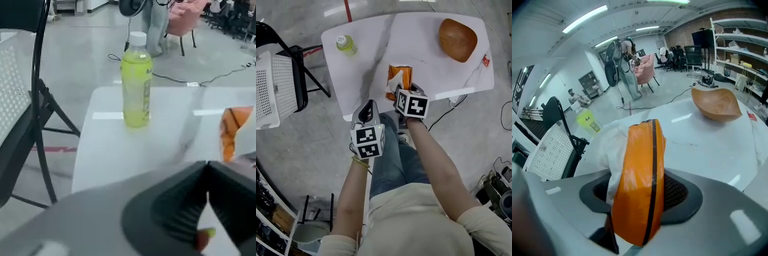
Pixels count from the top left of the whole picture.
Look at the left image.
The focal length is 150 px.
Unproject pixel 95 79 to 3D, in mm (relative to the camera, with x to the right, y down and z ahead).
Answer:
(-294, -401, 1326)

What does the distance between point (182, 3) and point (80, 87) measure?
5.844 ft

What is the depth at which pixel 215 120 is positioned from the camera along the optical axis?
377mm

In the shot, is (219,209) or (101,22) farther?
(101,22)

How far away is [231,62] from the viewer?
1.538 meters

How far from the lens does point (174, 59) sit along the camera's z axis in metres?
1.562

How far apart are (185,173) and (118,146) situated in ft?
0.920

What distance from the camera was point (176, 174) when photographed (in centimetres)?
8.6

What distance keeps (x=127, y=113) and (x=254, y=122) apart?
267mm

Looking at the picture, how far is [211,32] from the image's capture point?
8.506 feet

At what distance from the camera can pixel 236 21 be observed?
2367 millimetres

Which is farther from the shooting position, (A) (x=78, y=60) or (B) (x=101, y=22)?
(B) (x=101, y=22)

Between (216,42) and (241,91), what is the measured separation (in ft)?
8.023

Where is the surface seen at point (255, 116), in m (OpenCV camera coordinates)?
(0.151, -0.006, 0.136)

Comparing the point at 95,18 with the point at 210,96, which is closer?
the point at 210,96

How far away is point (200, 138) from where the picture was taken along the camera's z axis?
0.347 meters

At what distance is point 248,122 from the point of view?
0.145m
